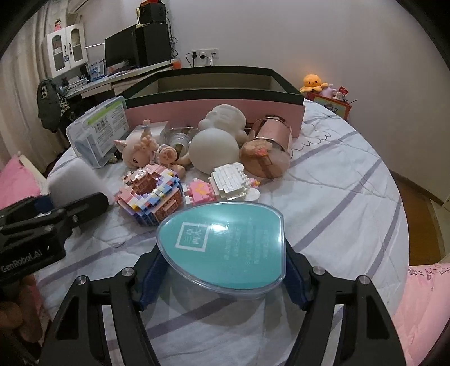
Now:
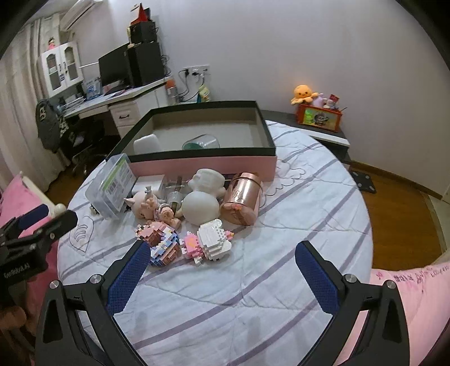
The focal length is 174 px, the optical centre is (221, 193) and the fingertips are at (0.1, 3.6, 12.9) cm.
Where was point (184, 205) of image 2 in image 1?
[193, 144]
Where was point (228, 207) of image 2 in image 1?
[250, 151]
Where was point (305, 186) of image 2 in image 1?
[333, 147]
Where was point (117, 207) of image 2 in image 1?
[102, 151]
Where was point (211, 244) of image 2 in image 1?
[231, 188]
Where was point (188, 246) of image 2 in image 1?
[196, 194]
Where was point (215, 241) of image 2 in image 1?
[238, 185]
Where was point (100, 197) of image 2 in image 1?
[83, 137]
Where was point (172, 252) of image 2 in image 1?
[170, 203]
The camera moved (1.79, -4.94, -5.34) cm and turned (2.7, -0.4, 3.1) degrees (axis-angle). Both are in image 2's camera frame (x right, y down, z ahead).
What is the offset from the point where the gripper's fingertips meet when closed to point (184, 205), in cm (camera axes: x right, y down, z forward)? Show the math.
Same point in image 1: (193, 144)
Lens distortion: small
Corrected for the turn = (193, 144) rotated by (-2.7, 0.4, -3.1) degrees = (192, 154)
Parallax in y = 154 − 205 = -51 px
Pixels from centre = 154 − 193 = -39 px
Depth = (focal length × move down − pixels from centre × move ahead) ÷ parallax = (174 × (-4.94) − (-39) × (-5.34)) ÷ (-51) = (-859.56 − 208.26) ÷ (-51) = -1067.82 ÷ (-51) = 20.9 cm
Right of the camera = (x − centre x) × depth ÷ focal length = (184 − 221) × 20.9 ÷ 174 = -4.4 cm
Down from the camera = (y − centre y) × depth ÷ focal length = (205 − 193) × 20.9 ÷ 174 = 1.4 cm
From the fingertips = (right, down, depth) − fingertips = (-4.4, 1.4, 20.9) − (0.1, 3.6, 12.9) = (-4.5, -2.2, 8.0) cm
Between the fingers? no
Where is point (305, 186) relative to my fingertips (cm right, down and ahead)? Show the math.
Same point in image 1: (333, 147)
Lens distortion: too large to triangulate
Depth by eye ≈ 24.6 cm
Right of the camera ≈ 13.0 cm
Down from the camera ≈ -1.0 cm
From the fingertips = (right, down, depth) − fingertips = (13.0, -1.0, 24.6) − (0.1, 3.6, 12.9) = (12.9, -4.6, 11.7) cm
Between the fingers? no
